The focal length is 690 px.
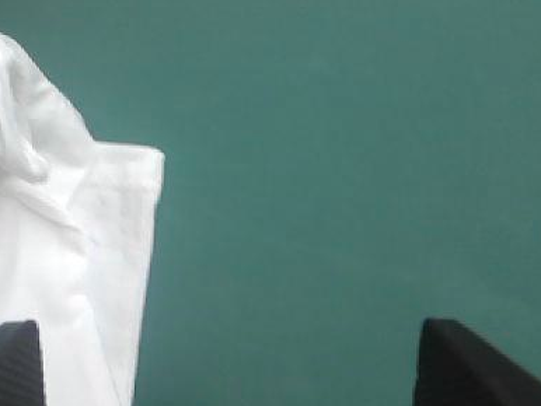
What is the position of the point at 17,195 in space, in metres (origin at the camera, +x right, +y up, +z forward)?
(-0.110, 0.003, 0.293)

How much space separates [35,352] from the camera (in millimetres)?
116

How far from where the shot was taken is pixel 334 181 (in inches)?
13.64

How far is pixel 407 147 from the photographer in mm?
363

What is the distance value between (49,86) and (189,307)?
4.71 inches

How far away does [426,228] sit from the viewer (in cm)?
35.2

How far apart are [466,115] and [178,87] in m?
0.15

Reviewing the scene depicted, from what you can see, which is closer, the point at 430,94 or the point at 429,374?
the point at 429,374

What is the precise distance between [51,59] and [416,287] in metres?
0.21

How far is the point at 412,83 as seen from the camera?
1.232 ft

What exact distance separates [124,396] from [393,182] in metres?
0.17

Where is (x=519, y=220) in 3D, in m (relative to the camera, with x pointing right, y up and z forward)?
(0.126, -0.009, 0.367)

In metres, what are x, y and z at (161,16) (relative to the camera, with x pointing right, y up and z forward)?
(-0.055, 0.096, 0.349)

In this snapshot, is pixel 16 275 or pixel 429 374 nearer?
pixel 429 374

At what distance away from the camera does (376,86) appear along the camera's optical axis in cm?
36.9

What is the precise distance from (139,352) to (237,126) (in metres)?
0.12

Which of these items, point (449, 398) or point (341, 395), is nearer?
point (449, 398)

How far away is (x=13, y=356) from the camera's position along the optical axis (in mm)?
104

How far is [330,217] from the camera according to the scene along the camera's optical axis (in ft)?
1.12

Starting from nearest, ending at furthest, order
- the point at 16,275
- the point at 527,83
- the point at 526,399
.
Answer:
the point at 526,399 → the point at 16,275 → the point at 527,83

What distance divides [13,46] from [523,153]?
26.5 cm

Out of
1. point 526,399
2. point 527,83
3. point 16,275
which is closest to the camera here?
point 526,399

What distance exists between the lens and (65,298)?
0.29 metres
